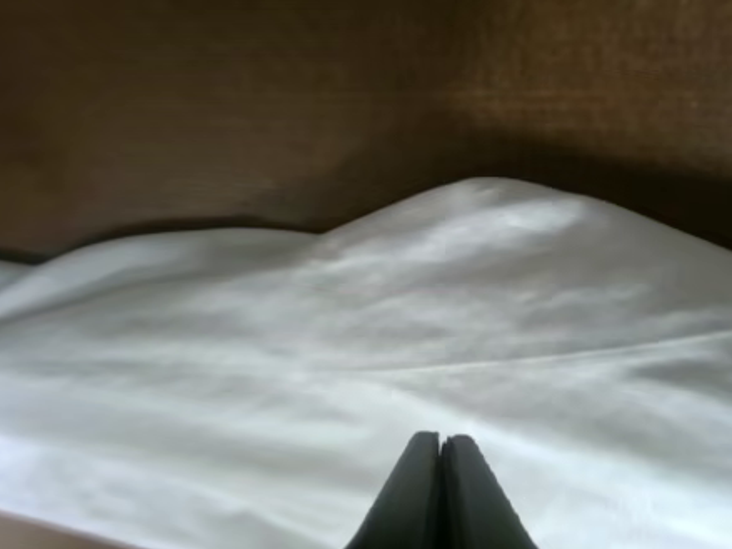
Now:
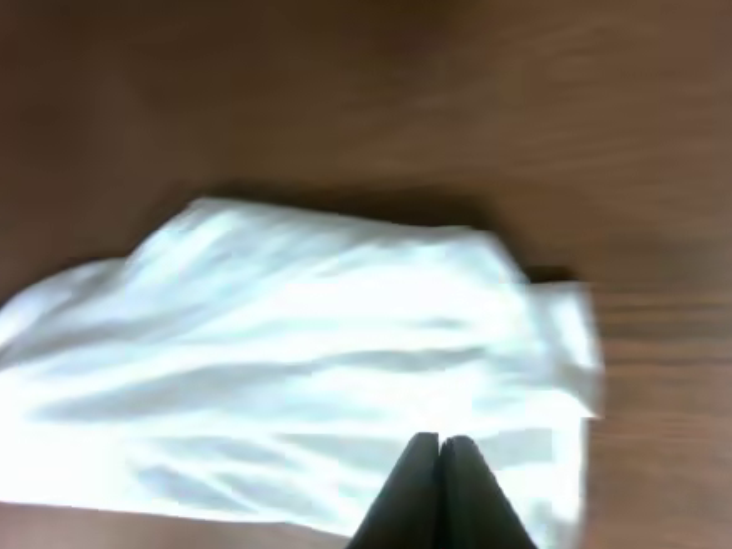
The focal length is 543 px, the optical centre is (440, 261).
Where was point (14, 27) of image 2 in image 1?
out of view
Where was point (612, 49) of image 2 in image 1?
out of view
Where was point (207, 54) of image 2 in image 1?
[292, 23]
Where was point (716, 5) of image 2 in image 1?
out of view
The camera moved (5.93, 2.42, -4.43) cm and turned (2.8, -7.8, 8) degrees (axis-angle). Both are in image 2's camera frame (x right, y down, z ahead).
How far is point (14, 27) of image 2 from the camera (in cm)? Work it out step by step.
Same point in image 1: out of view, so can't triangulate
Depth ≈ 24.4 cm
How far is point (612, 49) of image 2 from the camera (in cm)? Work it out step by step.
Same point in image 1: out of view, so can't triangulate
Depth ≈ 14.7 cm
